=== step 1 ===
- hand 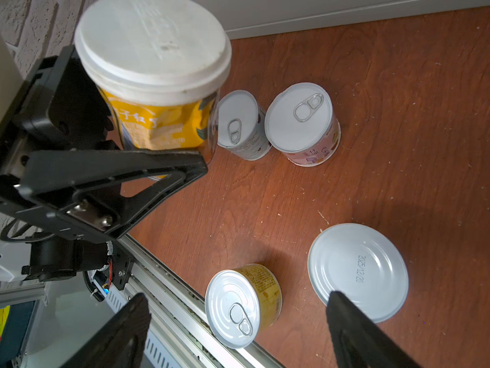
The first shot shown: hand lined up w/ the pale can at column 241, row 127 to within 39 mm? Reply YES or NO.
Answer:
YES
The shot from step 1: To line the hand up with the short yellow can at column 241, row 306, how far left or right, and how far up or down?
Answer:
Needs 8 mm right and 129 mm down to point at the short yellow can at column 241, row 306.
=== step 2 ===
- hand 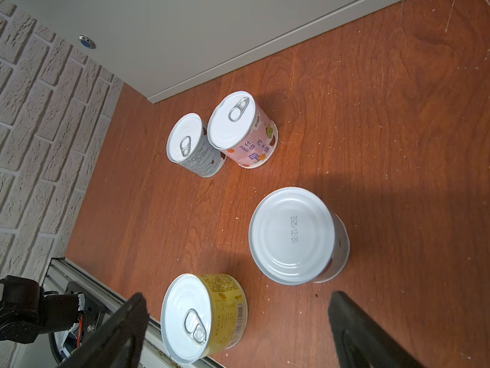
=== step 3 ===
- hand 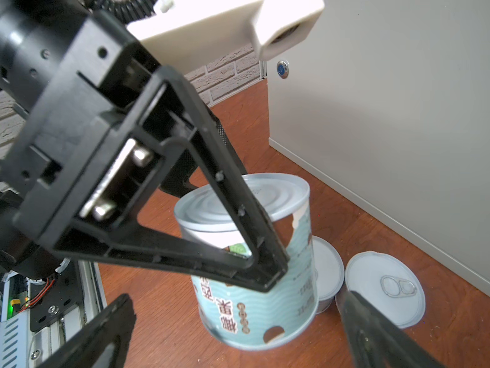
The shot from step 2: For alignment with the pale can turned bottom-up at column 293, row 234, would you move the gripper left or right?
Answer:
Right.
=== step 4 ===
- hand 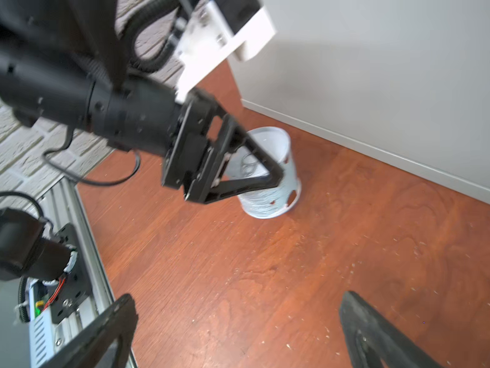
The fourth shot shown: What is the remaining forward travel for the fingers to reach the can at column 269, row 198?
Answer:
Approx. 119 mm.
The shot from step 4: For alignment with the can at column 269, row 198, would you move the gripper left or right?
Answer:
Right, I think.
